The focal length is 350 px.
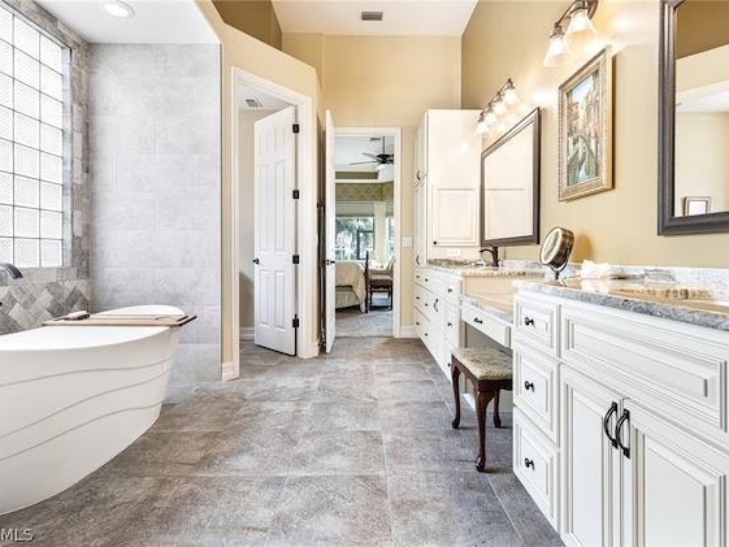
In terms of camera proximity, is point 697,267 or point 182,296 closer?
point 697,267

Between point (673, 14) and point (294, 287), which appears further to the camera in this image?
point (294, 287)

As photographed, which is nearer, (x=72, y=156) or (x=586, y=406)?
(x=586, y=406)

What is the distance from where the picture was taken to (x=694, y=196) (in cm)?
123

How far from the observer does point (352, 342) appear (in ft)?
13.2

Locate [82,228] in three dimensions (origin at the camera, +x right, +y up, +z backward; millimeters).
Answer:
(-2067, 332, -2546)

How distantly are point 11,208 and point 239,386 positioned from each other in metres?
1.79

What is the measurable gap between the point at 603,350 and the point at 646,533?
0.40 meters

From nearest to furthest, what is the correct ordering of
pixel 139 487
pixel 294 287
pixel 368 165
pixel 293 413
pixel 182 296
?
pixel 139 487
pixel 293 413
pixel 182 296
pixel 294 287
pixel 368 165

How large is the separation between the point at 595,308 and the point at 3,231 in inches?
115

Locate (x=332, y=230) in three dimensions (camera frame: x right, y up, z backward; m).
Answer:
(-0.34, 0.44, -3.61)

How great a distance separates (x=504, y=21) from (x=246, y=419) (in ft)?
11.4

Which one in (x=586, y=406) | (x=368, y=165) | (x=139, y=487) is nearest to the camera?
(x=586, y=406)

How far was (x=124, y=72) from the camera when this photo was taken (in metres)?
2.60

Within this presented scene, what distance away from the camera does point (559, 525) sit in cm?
113

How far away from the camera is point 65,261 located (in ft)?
8.07

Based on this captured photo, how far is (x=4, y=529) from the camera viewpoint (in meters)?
1.24

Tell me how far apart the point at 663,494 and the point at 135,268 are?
3.08 meters

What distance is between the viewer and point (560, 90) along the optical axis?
80.1 inches

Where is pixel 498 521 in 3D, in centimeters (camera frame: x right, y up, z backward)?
(50, -93, -133)

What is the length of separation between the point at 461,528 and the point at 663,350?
980mm

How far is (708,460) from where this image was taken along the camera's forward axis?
649 millimetres

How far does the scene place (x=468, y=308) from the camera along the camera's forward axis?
211 centimetres
